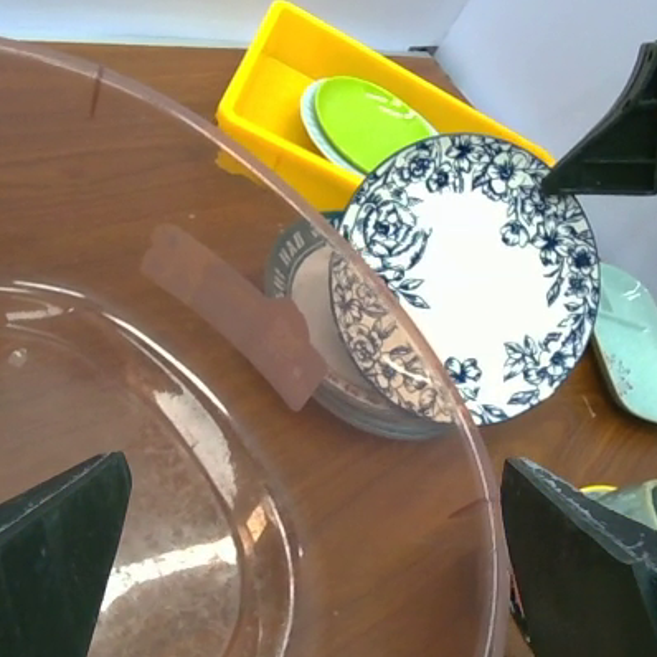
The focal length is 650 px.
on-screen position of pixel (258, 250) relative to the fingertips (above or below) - Above.
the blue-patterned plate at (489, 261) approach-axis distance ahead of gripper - 0.311m.
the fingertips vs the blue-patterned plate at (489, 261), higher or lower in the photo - Lower.
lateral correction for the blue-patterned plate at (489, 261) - Right 0.121m.
